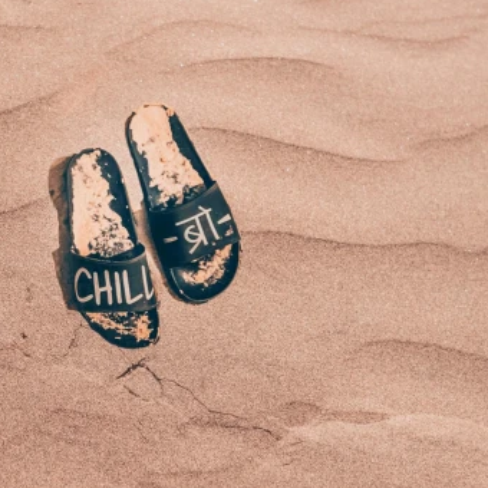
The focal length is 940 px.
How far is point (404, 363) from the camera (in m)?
1.14
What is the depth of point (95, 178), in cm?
124.0
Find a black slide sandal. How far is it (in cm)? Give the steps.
Pixel: (108, 254)
Edge pixels: (85, 151), (129, 348)
Span in pixels = sqrt((129 - 85)^2 + (348 - 151)^2) = 202 px
Actual span ≈ 25.1 cm
Depth = focal length * actual span / span in pixels = 940 * 25.1 / 202 = 116.8 cm
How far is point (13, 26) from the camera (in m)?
1.37
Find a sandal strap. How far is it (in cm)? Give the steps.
Pixel: (193, 228)
Edge pixels: (157, 246), (230, 210)
Span in pixels = sqrt((230 - 157)^2 + (246 - 210)^2) = 81 px
Actual span ≈ 10.5 cm
Depth = focal length * actual span / span in pixels = 940 * 10.5 / 81 = 121.9 cm
